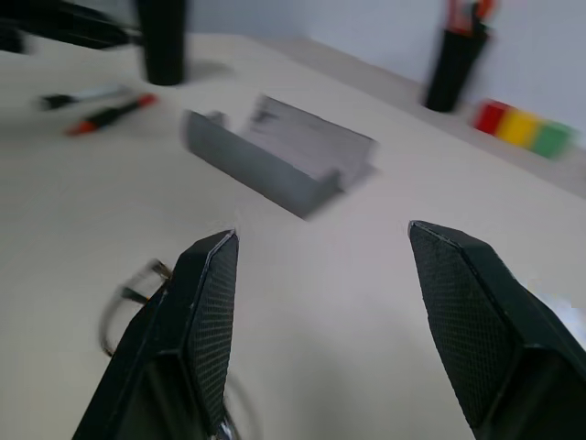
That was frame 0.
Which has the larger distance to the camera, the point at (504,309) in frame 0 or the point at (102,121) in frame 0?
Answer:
the point at (102,121) in frame 0
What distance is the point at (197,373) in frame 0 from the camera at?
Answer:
about 2.5 inches
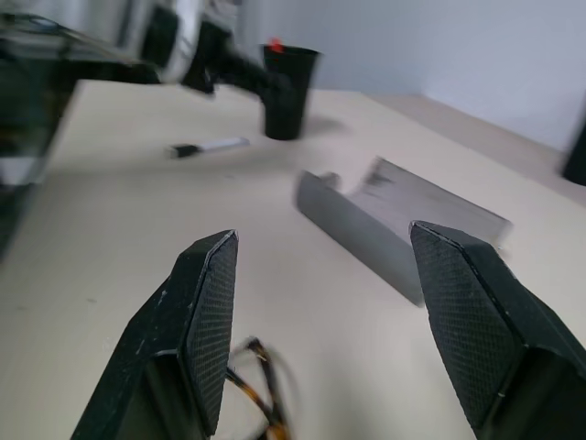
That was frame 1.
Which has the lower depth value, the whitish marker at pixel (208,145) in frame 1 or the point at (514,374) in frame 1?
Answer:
the point at (514,374) in frame 1
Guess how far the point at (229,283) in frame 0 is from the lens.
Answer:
about 3.5 inches
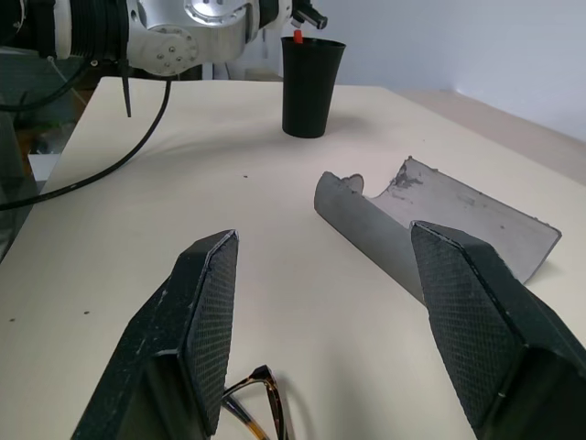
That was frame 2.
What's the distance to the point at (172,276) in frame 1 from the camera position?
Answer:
about 2.8 inches
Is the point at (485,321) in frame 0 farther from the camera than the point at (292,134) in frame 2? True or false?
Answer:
false
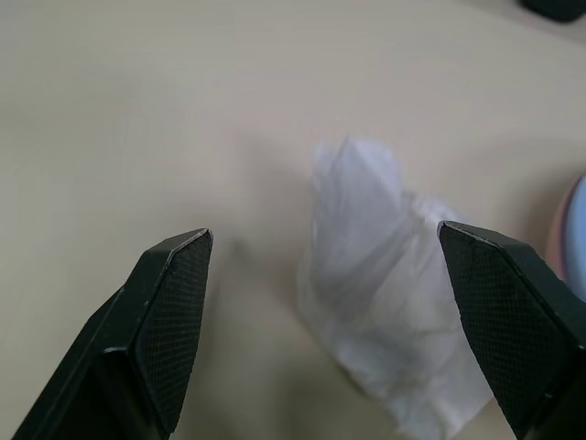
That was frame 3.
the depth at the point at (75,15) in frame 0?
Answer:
about 11.3 inches
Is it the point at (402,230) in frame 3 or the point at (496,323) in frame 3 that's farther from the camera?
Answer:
the point at (402,230) in frame 3
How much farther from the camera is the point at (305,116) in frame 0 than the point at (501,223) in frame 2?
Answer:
3.6 inches
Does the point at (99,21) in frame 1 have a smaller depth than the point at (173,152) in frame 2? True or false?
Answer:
true
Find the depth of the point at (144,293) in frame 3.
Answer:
about 2.5 inches
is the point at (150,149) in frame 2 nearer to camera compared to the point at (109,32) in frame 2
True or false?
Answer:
false
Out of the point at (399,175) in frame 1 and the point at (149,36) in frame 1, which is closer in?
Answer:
the point at (149,36) in frame 1
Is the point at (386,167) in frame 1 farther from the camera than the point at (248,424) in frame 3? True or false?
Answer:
true
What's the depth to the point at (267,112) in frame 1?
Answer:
about 19.2 inches
